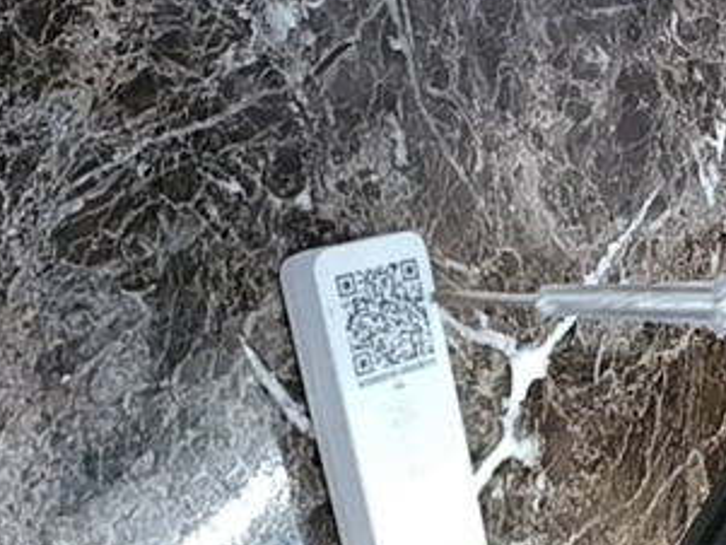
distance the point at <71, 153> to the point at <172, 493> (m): 0.085
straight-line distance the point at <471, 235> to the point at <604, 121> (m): 0.083
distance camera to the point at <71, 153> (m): 0.187
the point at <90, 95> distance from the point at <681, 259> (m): 0.233
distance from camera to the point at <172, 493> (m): 0.193
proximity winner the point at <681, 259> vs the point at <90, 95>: point at <90, 95>
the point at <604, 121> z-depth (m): 0.295
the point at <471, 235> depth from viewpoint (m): 0.253
